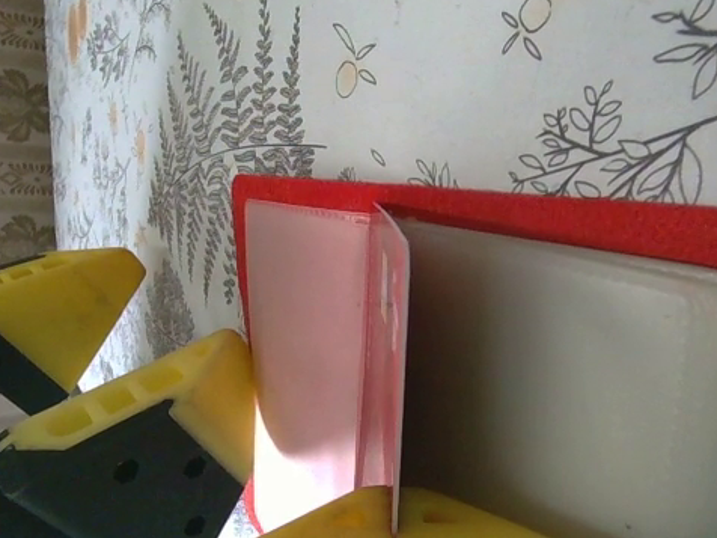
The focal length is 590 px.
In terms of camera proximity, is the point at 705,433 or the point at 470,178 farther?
the point at 470,178

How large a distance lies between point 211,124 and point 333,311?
0.325 ft

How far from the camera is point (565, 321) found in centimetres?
7.7

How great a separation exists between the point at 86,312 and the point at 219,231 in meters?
0.08

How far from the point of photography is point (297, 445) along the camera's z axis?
0.503ft

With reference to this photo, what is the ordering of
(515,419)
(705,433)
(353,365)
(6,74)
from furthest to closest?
(6,74)
(353,365)
(515,419)
(705,433)

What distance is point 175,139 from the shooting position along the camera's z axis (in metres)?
0.24

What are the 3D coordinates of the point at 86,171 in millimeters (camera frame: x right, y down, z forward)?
(-182, -65, 404)

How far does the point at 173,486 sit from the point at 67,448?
2.7 cm

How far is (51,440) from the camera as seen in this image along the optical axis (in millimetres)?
134

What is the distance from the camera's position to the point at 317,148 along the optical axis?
142mm

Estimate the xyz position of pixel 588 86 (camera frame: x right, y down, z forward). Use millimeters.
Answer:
(31, -25, 79)

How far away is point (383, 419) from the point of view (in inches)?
4.41

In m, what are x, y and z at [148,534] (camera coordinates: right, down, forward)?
(-0.051, 0.065, 0.143)

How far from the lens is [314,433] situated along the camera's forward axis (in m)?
0.14

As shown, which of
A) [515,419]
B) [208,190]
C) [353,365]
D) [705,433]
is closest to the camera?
[705,433]

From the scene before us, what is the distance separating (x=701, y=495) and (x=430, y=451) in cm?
5.0

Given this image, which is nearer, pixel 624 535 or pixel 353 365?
pixel 624 535

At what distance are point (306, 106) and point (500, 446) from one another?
0.311 feet

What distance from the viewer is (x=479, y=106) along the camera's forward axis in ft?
0.32

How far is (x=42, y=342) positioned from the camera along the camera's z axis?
235 mm

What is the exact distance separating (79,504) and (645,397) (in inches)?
4.73

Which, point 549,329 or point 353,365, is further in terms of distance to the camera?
point 353,365
